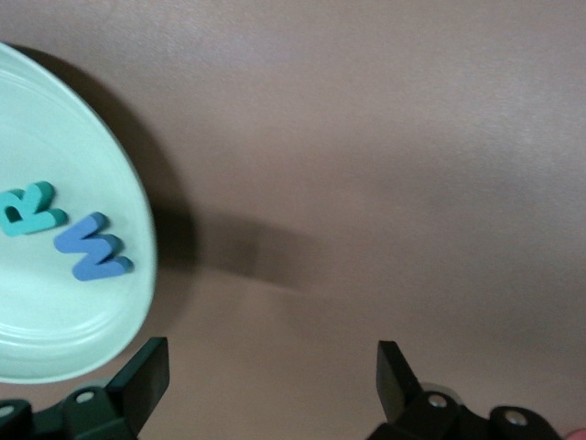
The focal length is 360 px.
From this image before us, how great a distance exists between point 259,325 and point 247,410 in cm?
7.3

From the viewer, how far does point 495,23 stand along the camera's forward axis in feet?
0.55

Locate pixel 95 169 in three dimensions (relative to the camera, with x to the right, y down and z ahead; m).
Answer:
(-0.110, -0.030, 0.194)

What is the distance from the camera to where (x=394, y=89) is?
17.8 centimetres

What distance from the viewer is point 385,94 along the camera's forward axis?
17.9cm

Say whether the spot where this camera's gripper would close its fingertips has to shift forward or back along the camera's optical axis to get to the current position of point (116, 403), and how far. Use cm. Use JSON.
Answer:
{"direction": "back", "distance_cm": 5.4}

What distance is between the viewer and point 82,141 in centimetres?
18.9

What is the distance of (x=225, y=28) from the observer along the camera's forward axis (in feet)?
0.56

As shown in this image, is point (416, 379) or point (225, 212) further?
point (225, 212)

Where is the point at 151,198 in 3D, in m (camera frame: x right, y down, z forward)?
(-0.083, -0.015, 0.203)

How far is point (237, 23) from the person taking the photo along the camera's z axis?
0.562 ft

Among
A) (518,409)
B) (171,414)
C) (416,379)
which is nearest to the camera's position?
(518,409)

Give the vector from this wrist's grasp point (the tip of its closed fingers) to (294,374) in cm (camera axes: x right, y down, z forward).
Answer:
(0.9, 4.0, 7.7)

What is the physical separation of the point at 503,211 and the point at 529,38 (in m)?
0.09

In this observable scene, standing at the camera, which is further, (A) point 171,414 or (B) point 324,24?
(A) point 171,414

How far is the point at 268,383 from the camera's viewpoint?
0.24 metres

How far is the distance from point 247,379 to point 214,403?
0.112 ft

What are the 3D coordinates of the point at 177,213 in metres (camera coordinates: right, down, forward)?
(-0.069, -0.006, 0.205)

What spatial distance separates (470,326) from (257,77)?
195mm

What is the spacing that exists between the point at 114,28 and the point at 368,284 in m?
0.19

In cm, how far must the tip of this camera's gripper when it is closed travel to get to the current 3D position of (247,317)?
6.6

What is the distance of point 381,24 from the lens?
0.554ft

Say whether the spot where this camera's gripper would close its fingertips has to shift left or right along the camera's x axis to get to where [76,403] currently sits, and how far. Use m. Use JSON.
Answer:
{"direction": "left", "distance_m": 0.053}

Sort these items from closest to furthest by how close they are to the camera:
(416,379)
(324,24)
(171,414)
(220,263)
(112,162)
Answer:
(416,379), (324,24), (112,162), (220,263), (171,414)

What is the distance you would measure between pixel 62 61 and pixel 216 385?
21.7cm

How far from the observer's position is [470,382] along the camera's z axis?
0.24 meters
